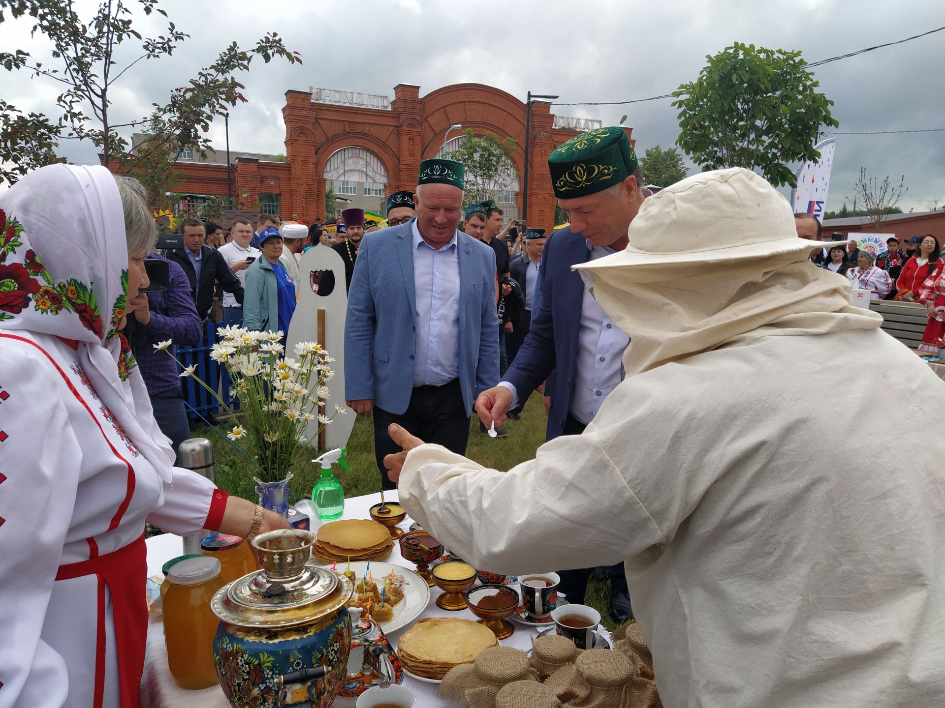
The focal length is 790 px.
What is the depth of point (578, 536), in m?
1.019
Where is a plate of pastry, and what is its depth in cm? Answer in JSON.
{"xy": [387, 592], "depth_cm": 143.8}
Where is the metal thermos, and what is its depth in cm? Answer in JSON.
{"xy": [202, 466], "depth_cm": 155.9}
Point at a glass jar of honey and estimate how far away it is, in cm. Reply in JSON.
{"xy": [191, 621], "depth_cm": 120.8}
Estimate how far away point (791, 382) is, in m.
0.964
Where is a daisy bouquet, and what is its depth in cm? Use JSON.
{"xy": [269, 395], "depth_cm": 158.8}
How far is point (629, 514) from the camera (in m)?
0.992
